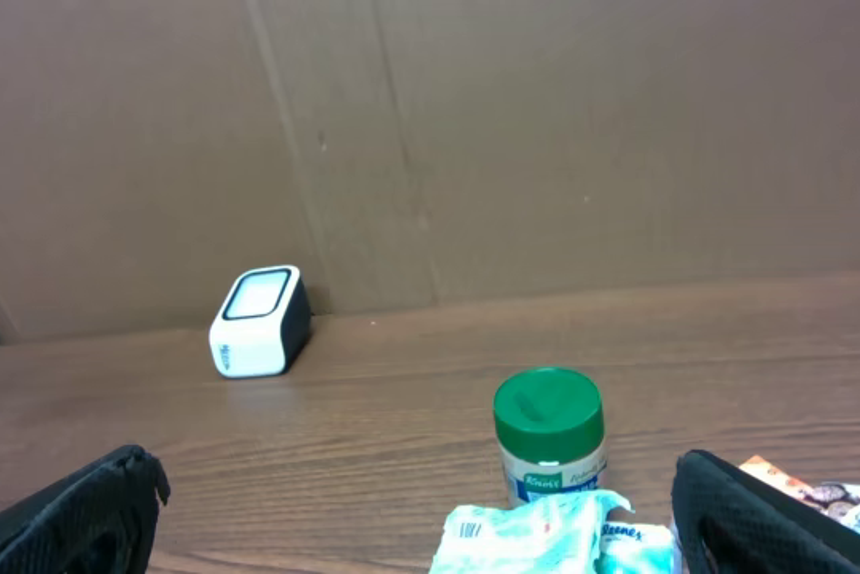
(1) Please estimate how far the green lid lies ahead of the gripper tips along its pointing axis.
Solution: 6.5 inches.
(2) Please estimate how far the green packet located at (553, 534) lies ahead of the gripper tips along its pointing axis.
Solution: 4.8 inches.
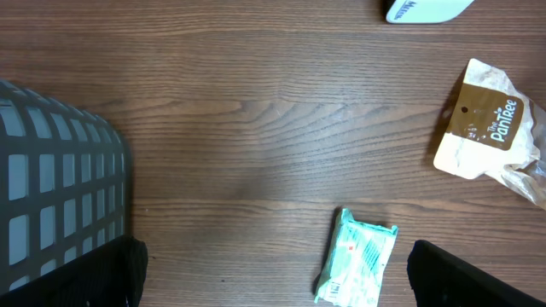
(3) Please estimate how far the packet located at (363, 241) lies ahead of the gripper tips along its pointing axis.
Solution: 6.9 inches.
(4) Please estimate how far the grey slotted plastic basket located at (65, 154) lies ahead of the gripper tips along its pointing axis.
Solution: 4.1 inches.
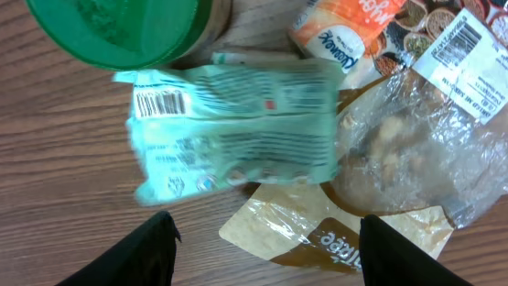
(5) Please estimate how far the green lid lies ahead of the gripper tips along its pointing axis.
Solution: 1.7 inches.
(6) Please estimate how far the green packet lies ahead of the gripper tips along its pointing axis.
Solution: 2.5 inches.
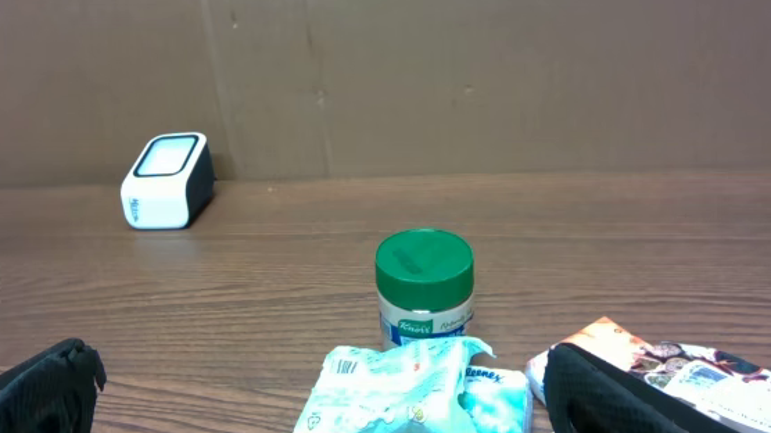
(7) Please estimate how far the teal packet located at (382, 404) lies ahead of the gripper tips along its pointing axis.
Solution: 4.5 inches.
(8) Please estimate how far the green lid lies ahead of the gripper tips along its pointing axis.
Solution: 7.3 inches.
